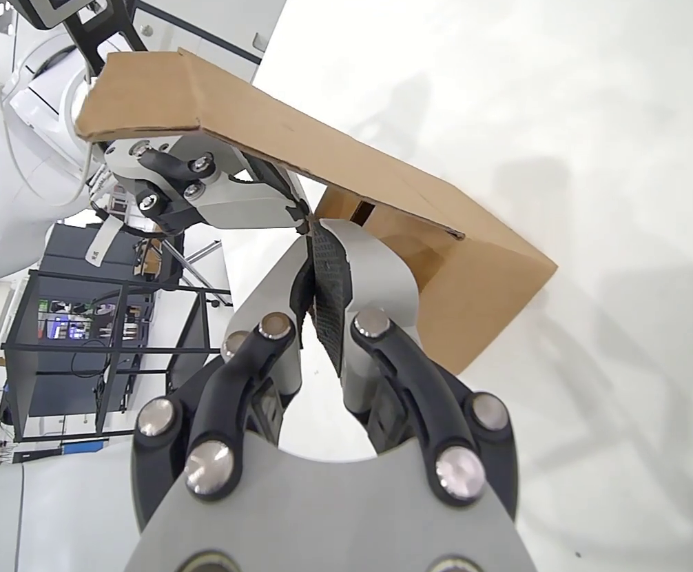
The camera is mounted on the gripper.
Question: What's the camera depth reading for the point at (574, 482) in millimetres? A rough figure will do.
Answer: 139

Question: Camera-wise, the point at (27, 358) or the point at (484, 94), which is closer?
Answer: point at (484, 94)

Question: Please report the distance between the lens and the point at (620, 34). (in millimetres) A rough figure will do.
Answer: 125

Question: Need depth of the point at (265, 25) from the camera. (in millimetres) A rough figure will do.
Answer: 637

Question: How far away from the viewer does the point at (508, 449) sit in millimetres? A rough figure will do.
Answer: 68

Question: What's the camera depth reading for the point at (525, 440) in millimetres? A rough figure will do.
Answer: 156

